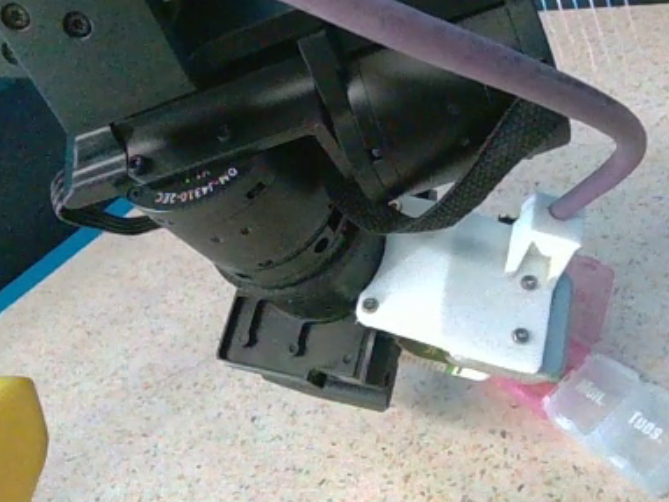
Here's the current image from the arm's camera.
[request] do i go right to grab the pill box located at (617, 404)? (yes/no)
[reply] Yes
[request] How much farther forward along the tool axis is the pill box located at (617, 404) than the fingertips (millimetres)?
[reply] Something like 151 millimetres.
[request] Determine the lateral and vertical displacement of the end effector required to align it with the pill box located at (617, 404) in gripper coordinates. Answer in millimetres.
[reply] Move 112 millimetres to the right and 156 millimetres down.
